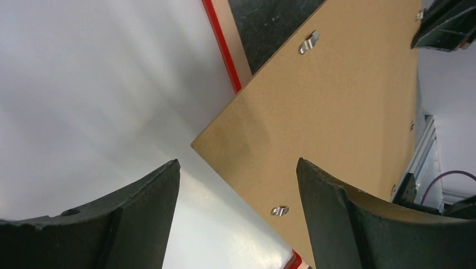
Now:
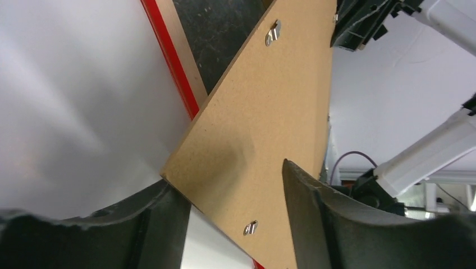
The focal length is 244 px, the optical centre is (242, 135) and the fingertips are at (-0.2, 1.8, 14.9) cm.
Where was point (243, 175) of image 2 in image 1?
[270, 162]
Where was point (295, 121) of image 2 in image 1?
[346, 126]
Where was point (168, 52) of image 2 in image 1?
[226, 59]
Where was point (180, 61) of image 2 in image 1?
[235, 67]
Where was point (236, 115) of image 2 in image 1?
[262, 111]
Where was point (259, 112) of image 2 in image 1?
[291, 111]
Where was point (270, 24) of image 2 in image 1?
[306, 35]
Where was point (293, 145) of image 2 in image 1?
[342, 147]
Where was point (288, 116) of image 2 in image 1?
[335, 120]
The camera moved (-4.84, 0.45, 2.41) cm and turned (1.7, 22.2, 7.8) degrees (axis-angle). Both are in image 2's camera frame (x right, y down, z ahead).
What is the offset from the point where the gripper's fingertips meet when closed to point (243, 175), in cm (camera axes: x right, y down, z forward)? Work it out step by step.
In image 1: (270, 162)
Lens distortion: small
With the camera's turn undone = (270, 162) rotated by (-1.7, -22.2, -7.8) degrees = (178, 173)
Disparity in x = 178 - 243 = -65 px
Pixels from centre = 178 - 242 = -64 px
Depth = (focal length * move right - pixels from centre * move ahead) / disparity = (244 * (-4.84) - (-64) * 2.41) / (-65) = (-1180.96 - (-154.24)) / (-65) = -1026.72 / (-65) = 15.8 cm
Right of the camera = (x - centre x) * depth / focal length = (243 - 242) * 15.8 / 244 = 0.1 cm
Down from the camera = (y - centre y) * depth / focal length = (175 - 135) * 15.8 / 244 = 2.6 cm
From the fingertips = (right, down, depth) - fingertips = (0.1, 2.6, 15.8) - (-0.2, 1.8, 14.9) = (0.3, 0.8, 0.9) cm
If I closed now, would that point be between the fingertips? maybe
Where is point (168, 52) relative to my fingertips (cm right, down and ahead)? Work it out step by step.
In image 1: (226, 59)
Lens distortion: small
With the camera's turn undone = (226, 59) rotated by (-1.7, -22.2, -7.8) degrees = (113, 69)
Disparity in x = 113 - 168 = -55 px
Pixels from centre = 113 - 242 = -129 px
Depth = (focal length * move right - pixels from centre * move ahead) / disparity = (244 * (-4.84) - (-129) * 2.41) / (-55) = (-1180.96 - (-310.89)) / (-55) = -870.07 / (-55) = 15.8 cm
Right of the camera = (x - centre x) * depth / focal length = (168 - 242) * 15.8 / 244 = -4.8 cm
Down from the camera = (y - centre y) * depth / focal length = (52 - 135) * 15.8 / 244 = -5.4 cm
From the fingertips = (right, down, depth) - fingertips = (-4.8, -5.4, 15.8) - (-0.2, 1.8, 14.9) = (-4.6, -7.2, 0.9) cm
If I closed now, would that point be between the fingertips? no
